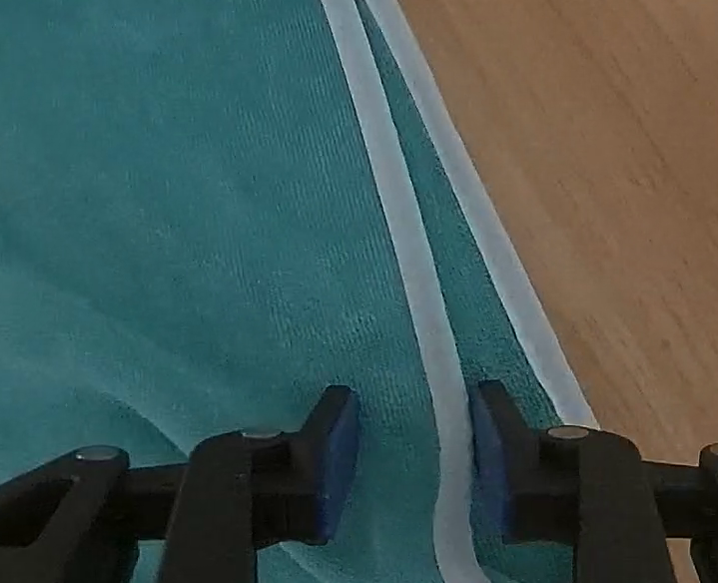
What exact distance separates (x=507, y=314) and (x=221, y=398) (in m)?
0.064

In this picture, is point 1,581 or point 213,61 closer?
point 1,581

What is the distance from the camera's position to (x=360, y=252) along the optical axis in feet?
0.518

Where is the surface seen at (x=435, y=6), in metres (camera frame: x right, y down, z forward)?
(0.018, -0.069, 0.172)

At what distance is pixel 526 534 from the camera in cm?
9.3

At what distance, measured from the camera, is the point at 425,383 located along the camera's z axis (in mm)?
152

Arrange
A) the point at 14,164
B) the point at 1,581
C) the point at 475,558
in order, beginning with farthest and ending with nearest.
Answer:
the point at 14,164 > the point at 475,558 > the point at 1,581

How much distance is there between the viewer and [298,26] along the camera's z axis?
0.163 meters

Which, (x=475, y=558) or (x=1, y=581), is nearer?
(x=1, y=581)

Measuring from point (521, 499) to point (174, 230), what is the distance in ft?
0.359

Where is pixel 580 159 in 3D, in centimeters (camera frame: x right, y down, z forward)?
(5.0, -3.0, 16.3)

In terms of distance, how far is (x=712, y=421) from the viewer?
15.4cm

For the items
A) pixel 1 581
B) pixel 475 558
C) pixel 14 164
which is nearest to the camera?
pixel 1 581

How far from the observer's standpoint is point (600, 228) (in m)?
0.161

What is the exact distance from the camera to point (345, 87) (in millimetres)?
160

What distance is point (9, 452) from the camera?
0.562 ft

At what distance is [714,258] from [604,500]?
9.9 centimetres

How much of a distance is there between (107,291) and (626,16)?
0.465ft

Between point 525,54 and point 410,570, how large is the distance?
0.390ft

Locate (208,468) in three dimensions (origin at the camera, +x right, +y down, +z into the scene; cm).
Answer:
(-1.8, 2.1, 8.7)

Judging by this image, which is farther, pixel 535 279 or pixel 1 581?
pixel 535 279

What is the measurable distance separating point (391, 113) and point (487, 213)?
0.031 metres

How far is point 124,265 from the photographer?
174mm
